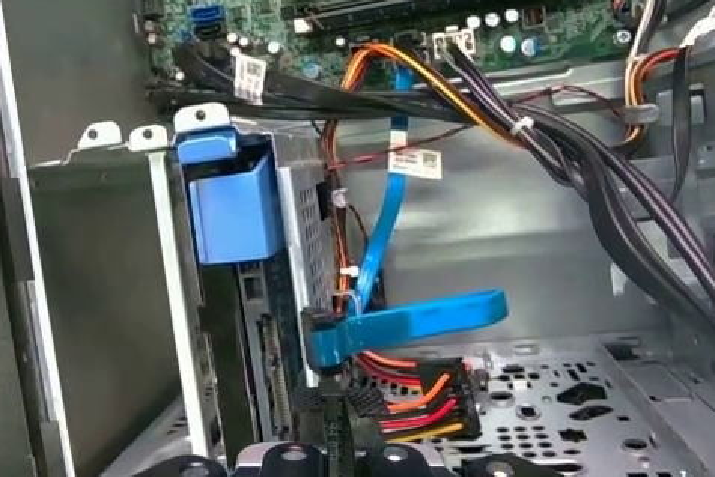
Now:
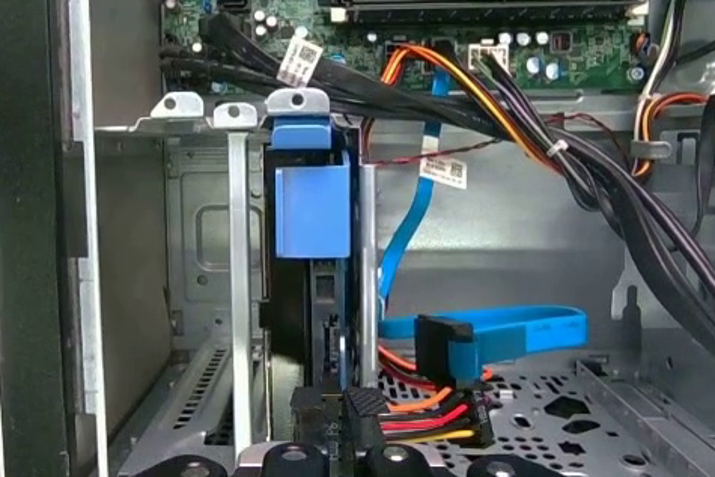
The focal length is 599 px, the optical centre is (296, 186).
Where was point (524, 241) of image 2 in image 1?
[532, 225]
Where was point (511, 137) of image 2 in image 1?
[474, 121]
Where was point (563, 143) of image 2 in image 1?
[528, 120]
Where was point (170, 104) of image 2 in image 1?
[93, 135]
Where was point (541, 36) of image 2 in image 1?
[510, 14]
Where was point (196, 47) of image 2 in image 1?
[179, 76]
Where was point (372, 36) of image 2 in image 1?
[340, 41]
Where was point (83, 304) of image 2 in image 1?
[35, 322]
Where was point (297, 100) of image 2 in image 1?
[200, 115]
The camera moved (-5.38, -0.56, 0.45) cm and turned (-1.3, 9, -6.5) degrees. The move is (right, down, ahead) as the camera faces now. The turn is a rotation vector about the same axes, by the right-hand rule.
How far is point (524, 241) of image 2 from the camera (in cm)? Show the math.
Same point in image 1: (532, 225)
Lens distortion: small
Without the rotation = (532, 225) rotated by (1.3, -9, 6.5) degrees = (424, 230)
Shift in x = 424 − 524 = -100 px
Pixels from centre = 424 − 296 = 128 px
Depth = (focal length × move right − pixels from centre × move ahead) / shift = (599 × (-5.38) − 128 × 0.45) / (-100) = (-3222.62 − 57.6) / (-100) = -3280.22 / (-100) = 32.8 cm
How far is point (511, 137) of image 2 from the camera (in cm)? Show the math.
Same point in image 1: (474, 121)
Lens distortion: small
Without the rotation = (474, 121) rotated by (1.3, -9, 6.5) degrees = (383, 124)
Shift in x = 383 − 511 = -128 px
Pixels from centre = 383 − 296 = 87 px
Depth = (focal length × move right − pixels from centre × move ahead) / shift = (599 × (-5.38) − 87 × 0.45) / (-128) = (-3222.62 − 39.15) / (-128) = -3261.77 / (-128) = 25.5 cm
